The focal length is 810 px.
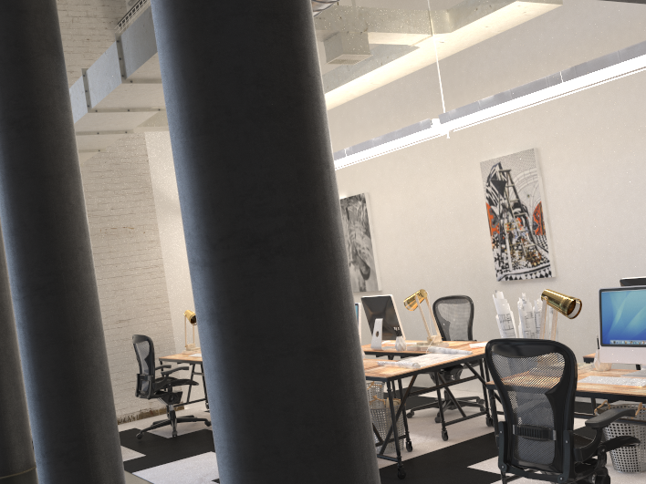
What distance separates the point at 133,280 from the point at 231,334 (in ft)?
25.5

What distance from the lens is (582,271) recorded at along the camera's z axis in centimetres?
700

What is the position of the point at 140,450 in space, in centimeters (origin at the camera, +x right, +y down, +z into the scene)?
(-178, 205, 797)

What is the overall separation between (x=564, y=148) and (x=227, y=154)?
5.18 metres

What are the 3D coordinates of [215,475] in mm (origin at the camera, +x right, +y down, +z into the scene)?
(-860, 1878, 6508)

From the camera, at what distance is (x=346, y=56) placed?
5511mm

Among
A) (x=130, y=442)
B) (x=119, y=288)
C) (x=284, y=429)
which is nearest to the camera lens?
(x=284, y=429)

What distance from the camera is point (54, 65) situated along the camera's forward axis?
530 cm

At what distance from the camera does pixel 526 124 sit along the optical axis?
7.39 m

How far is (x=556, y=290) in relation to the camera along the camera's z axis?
7285 millimetres

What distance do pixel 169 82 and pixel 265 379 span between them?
987mm

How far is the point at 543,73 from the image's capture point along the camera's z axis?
7148 mm

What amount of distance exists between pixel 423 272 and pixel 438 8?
2.80 metres

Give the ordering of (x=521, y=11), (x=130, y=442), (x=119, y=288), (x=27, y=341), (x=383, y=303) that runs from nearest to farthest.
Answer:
1. (x=27, y=341)
2. (x=521, y=11)
3. (x=383, y=303)
4. (x=130, y=442)
5. (x=119, y=288)

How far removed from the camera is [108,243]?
9.89 meters

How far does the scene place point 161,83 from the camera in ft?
18.8

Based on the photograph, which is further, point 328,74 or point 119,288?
point 119,288

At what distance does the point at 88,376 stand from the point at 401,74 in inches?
144

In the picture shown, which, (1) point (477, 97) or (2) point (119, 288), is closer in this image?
(1) point (477, 97)

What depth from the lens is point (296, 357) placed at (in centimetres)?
247

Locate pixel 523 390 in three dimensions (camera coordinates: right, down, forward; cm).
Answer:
(97, 72, 388)

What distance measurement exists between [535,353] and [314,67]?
1.84 meters

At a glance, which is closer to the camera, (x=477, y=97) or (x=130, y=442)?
(x=477, y=97)
